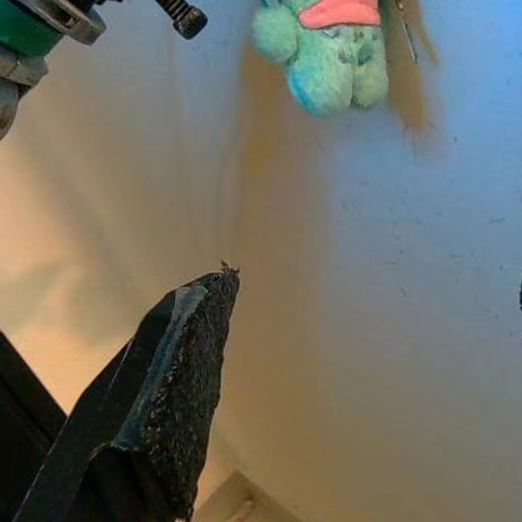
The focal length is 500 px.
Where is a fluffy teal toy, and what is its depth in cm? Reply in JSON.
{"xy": [317, 20], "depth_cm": 21.4}
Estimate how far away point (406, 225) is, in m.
0.286
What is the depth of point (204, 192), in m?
0.437
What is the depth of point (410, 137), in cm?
25.8
